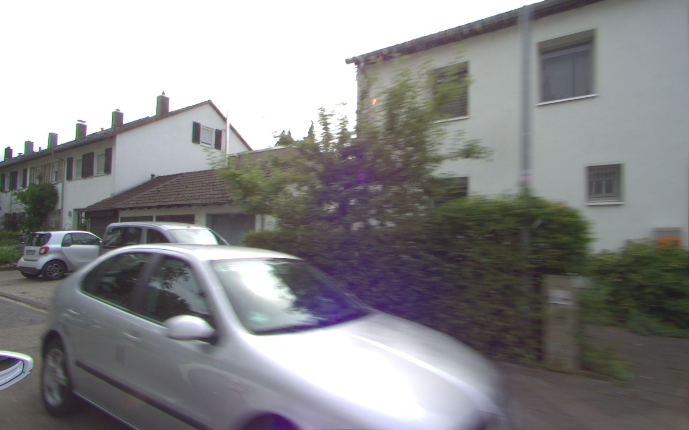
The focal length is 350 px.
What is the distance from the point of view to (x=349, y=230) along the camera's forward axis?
19.2 feet

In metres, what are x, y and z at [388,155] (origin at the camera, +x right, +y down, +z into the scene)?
(0.74, -1.08, 5.94)

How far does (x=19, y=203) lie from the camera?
23963 millimetres

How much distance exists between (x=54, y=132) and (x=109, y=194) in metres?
19.9

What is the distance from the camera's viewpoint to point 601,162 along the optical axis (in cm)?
688

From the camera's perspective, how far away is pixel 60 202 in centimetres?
2018

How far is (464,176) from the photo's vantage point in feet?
27.0

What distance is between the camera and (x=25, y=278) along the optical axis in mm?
11556

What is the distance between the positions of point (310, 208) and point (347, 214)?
0.68 metres

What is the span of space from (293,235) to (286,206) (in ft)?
2.77

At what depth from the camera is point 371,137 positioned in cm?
504

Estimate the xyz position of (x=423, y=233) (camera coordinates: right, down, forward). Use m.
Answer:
(1.06, 0.16, 4.78)

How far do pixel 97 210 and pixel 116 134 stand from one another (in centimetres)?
395

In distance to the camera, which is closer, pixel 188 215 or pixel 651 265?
pixel 651 265

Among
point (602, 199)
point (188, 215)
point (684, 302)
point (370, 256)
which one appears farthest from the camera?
point (188, 215)

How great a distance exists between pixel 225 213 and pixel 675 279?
10.8m

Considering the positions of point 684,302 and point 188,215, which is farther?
point 188,215

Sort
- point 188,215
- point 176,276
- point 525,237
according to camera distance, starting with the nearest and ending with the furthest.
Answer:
point 176,276
point 525,237
point 188,215

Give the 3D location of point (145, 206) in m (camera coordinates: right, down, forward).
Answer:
(-7.41, -0.53, 13.05)

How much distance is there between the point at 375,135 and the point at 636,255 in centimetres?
483

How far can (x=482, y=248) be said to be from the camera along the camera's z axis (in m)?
4.29

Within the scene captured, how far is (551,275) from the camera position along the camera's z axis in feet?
13.9

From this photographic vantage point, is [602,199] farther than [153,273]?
Yes
